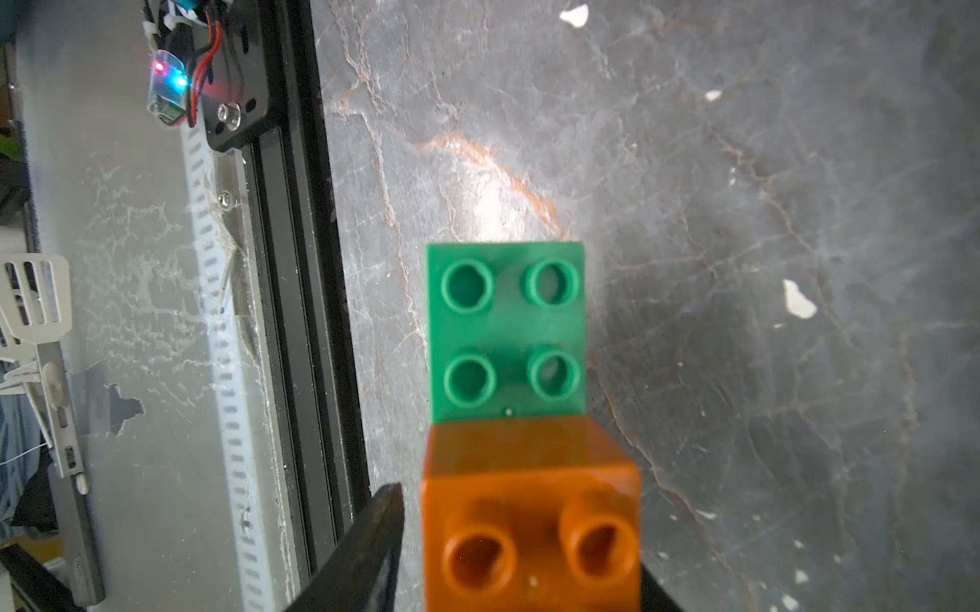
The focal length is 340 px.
Prompt: is the small orange lego brick left of the jaws
(Y/N)
Response: N.

